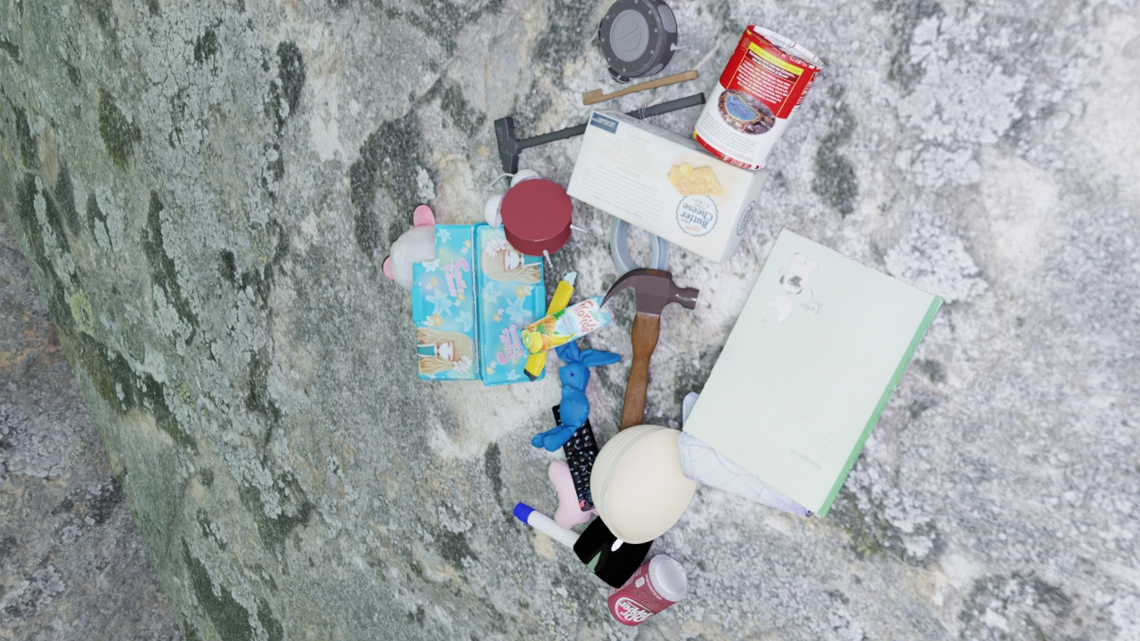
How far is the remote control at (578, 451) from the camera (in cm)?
112.1
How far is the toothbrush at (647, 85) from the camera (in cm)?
96.4
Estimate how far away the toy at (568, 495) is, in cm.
114.3
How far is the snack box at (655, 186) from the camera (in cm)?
92.1
